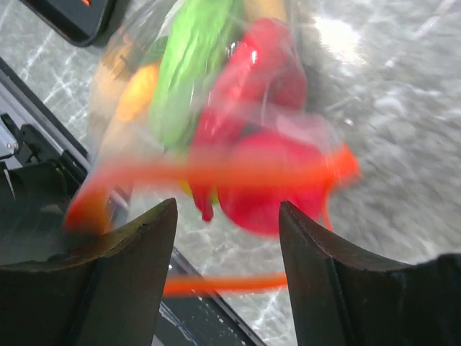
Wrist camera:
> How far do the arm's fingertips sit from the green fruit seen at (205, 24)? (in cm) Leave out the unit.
11.2
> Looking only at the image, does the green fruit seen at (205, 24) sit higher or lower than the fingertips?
higher
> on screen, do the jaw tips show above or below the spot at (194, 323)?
above
